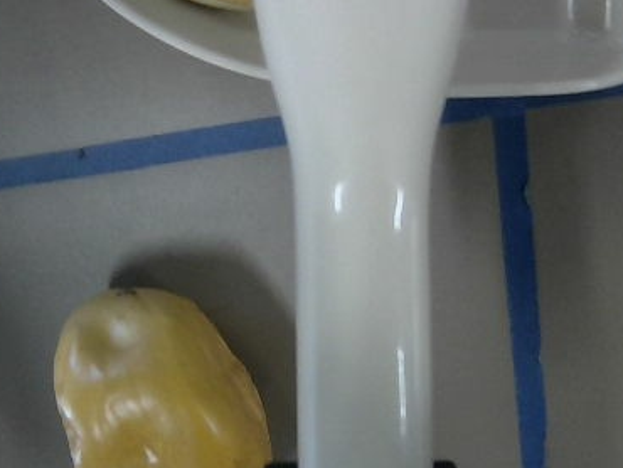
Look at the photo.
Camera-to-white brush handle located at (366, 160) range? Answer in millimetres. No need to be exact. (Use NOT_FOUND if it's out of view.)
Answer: Maybe 120 millimeters.
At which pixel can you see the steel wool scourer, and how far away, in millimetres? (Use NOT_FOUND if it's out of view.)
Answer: NOT_FOUND
